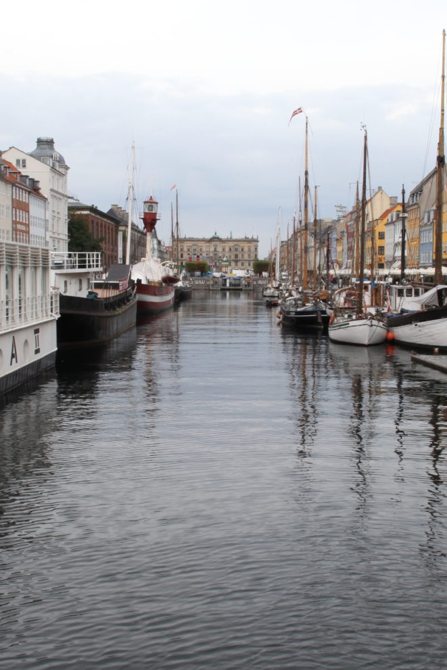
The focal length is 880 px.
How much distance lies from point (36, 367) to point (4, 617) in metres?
33.8

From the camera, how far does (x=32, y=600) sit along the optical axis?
1400 centimetres

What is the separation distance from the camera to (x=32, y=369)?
148ft

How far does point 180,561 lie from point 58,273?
187ft

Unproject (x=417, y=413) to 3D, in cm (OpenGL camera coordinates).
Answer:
(763, -307, -3431)

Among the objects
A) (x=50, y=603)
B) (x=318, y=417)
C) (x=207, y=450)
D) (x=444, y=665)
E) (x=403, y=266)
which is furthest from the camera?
(x=403, y=266)

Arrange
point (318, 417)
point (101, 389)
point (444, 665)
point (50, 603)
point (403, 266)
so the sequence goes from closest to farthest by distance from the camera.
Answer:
point (444, 665) → point (50, 603) → point (318, 417) → point (101, 389) → point (403, 266)

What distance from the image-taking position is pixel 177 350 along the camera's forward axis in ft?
207

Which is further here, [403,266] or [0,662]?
[403,266]

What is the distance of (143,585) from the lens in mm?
14579

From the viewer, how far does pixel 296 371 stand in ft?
160

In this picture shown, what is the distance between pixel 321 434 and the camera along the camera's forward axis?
96.9ft

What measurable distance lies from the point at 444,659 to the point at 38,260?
4036 cm

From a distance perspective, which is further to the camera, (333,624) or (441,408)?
(441,408)

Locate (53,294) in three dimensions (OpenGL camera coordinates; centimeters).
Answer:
(-1038, 246, -5392)

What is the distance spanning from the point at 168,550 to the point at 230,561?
131cm

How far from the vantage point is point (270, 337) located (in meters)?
74.9

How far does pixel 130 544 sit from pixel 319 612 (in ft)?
15.6

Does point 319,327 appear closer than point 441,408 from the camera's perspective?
No

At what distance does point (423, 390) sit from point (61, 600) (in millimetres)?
29435

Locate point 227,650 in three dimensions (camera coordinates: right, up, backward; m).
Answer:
(0.06, -4.34, -12.04)

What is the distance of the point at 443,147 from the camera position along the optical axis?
5453 cm

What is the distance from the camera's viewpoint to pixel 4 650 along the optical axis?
12.2 m
